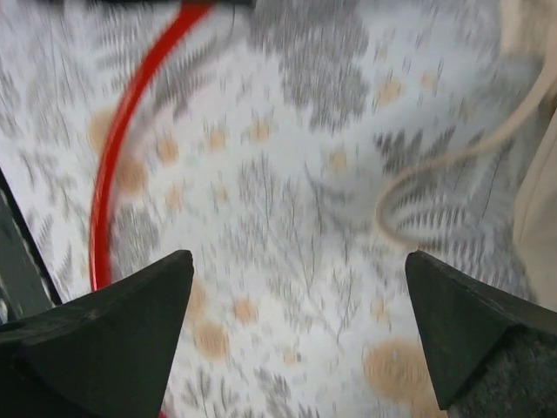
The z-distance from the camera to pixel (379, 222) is 0.26 meters.
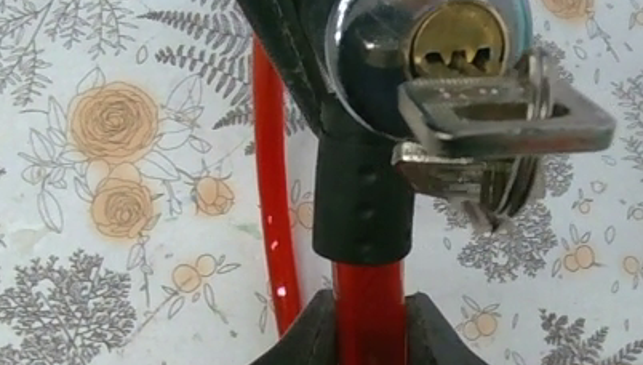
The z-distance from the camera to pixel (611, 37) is 0.36 meters.
